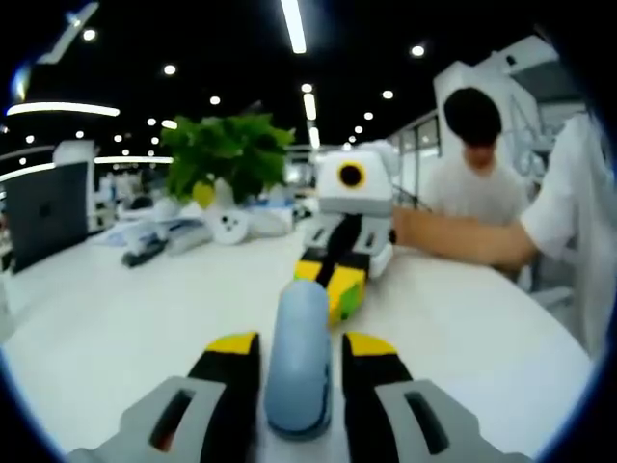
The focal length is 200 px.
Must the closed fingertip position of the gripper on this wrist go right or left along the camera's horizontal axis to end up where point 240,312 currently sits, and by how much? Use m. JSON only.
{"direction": "left", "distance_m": 0.051}

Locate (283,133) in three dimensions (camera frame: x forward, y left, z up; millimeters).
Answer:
(420, 47, 239)

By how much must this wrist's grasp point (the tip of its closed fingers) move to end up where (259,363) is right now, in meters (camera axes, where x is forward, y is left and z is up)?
(-0.027, 0.022, -0.019)

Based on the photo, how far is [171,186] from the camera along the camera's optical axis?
14.62 inches

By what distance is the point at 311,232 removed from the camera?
193mm

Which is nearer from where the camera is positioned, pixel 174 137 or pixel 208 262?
pixel 208 262

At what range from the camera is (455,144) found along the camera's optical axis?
186.7 cm

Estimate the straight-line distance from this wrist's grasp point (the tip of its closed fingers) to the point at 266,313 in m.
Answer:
0.046

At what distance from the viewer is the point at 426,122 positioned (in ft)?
11.470

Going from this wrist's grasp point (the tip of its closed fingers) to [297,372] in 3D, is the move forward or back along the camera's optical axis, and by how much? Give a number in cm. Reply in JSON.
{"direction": "back", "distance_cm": 6.4}

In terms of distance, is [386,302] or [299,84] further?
[299,84]

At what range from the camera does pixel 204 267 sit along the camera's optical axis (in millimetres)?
242

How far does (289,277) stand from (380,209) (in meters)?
0.119

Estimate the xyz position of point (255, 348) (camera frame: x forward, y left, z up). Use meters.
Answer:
(0.097, 0.026, -0.059)

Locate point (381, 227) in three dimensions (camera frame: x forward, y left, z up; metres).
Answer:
(0.184, -0.072, 0.011)

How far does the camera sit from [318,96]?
3.565 m

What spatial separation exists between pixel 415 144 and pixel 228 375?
217.14 inches

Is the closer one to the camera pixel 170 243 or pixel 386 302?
pixel 386 302

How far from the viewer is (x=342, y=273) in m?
0.141

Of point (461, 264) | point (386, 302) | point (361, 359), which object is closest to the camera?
point (361, 359)

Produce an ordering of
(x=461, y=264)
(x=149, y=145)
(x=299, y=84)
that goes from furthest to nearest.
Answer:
(x=149, y=145)
(x=299, y=84)
(x=461, y=264)

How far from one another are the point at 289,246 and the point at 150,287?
0.215m

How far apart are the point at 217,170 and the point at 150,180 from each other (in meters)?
5.674

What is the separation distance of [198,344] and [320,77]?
13.127 ft

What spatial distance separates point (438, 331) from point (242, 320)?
0.506 feet

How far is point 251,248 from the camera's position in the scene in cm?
31.9

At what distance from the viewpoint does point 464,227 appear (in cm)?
23.8
